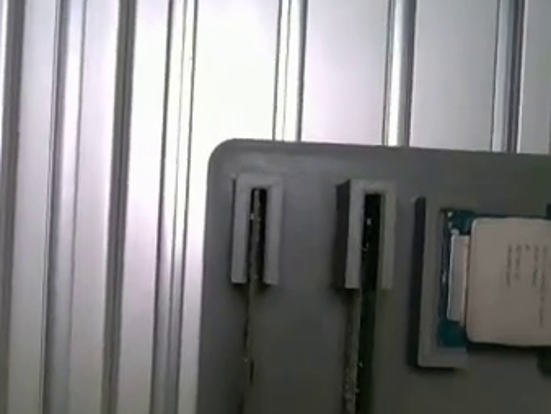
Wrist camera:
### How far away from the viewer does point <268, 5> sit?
approximately 24.0 cm

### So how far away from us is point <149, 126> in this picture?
approximately 23.3 cm

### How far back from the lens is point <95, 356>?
approximately 22.3 cm

